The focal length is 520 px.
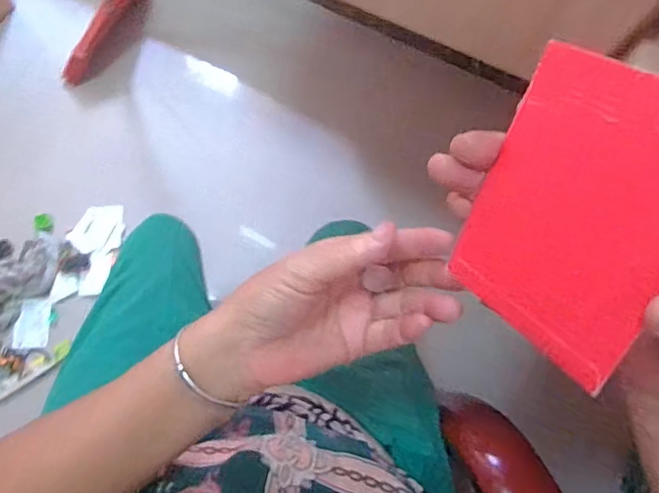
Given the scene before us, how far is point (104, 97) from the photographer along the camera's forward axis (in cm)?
126.3

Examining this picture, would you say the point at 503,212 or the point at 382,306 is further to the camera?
the point at 382,306

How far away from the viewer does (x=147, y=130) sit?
1294 mm

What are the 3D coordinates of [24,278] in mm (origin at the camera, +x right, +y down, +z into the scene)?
(-664, 68, 1059)

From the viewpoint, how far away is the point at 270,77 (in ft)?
4.390

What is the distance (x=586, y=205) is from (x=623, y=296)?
0.035 meters

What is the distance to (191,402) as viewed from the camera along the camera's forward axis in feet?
0.963

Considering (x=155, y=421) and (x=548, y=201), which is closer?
(x=548, y=201)

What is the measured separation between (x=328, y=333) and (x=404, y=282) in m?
0.054

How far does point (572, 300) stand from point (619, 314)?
1.8cm

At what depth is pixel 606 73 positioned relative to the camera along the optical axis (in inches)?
7.84

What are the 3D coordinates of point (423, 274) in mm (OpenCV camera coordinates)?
(51, 13, 317)

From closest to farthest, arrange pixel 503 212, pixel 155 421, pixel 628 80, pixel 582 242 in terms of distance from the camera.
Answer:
pixel 628 80 → pixel 582 242 → pixel 503 212 → pixel 155 421

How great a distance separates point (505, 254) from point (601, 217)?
0.146 ft

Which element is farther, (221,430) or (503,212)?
(221,430)

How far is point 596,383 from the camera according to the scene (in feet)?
0.731

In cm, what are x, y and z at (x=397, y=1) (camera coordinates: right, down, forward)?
(6.7, -25.0, 50.5)

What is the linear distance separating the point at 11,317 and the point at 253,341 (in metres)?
1.012

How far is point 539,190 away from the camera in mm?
229

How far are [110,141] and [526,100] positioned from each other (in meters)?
1.293

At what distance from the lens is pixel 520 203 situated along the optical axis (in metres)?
0.237

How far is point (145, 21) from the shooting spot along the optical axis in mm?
1217

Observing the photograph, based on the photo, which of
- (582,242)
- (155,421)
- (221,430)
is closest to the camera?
(582,242)
